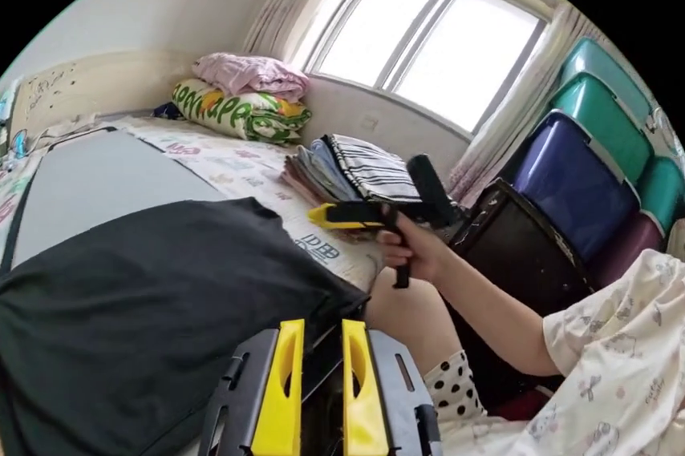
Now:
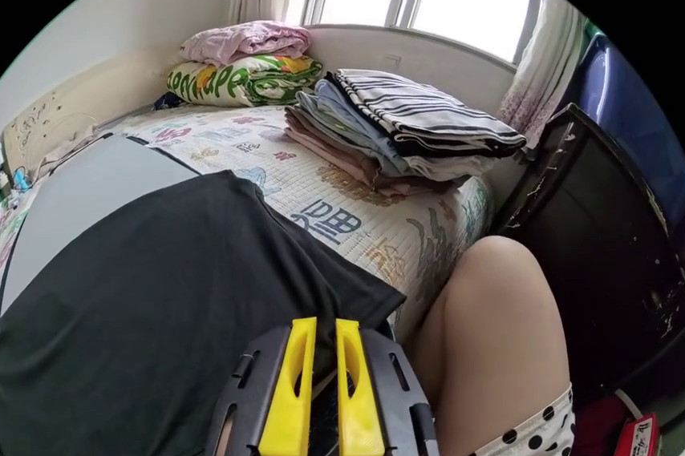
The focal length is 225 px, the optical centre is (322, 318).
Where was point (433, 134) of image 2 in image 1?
[392, 201]
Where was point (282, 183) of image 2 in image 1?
[285, 218]
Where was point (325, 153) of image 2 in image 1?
[312, 200]
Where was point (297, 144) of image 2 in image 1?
[290, 188]
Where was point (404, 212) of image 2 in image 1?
[365, 250]
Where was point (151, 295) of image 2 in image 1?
[220, 269]
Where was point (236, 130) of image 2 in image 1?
[240, 162]
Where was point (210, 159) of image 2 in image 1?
[227, 184]
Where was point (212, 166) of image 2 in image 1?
[231, 191]
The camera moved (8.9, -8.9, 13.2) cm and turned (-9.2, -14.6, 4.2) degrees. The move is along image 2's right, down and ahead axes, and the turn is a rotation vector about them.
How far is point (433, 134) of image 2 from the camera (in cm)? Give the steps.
In image 1: (392, 201)
Lens distortion: too large to triangulate
Depth by eye ≈ 26.6 cm
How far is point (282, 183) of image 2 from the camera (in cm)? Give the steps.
In image 1: (285, 218)
Lens distortion: too large to triangulate
Depth by eye ≈ 35.7 cm
